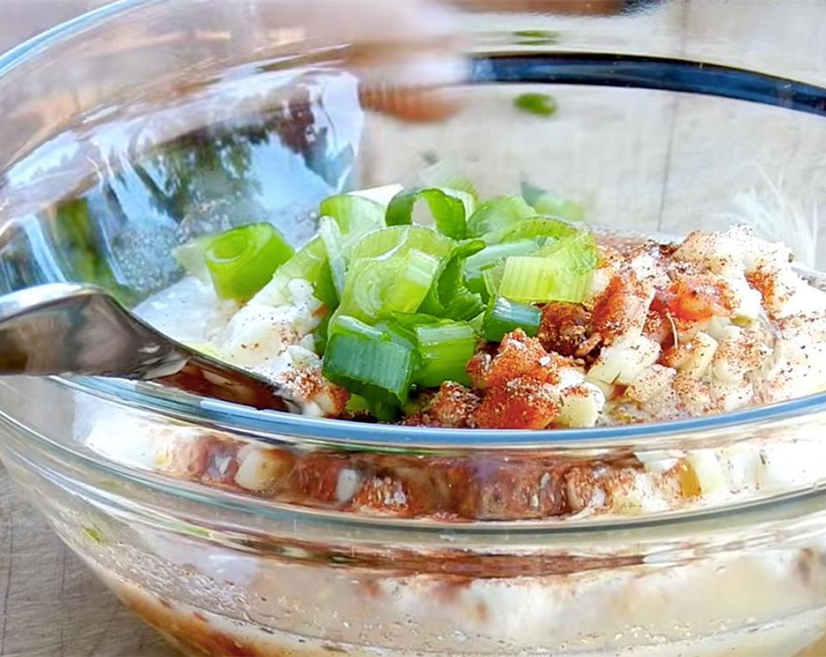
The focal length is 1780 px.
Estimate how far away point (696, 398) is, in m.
0.301
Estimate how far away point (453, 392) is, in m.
0.302
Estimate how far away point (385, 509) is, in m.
0.262
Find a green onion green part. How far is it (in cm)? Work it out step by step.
Location: (542, 280)
Edges: (502, 277), (590, 283)
Span in pixels = sqrt((590 - 502)^2 + (283 - 277)^2) = 88 px
True span: about 1.6 cm
Distance from the camera = focal length * true span / span in pixels = 1780 * 1.6 / 88 = 32.4 cm
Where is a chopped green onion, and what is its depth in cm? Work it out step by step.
Location: (388, 284)
Edges: (341, 302), (439, 265)
Span in pixels = sqrt((439 - 341)^2 + (302 - 265)^2) = 105 px
True span: about 1.9 cm
Distance from the camera = focal length * true span / span in pixels = 1780 * 1.9 / 105 = 32.2 cm
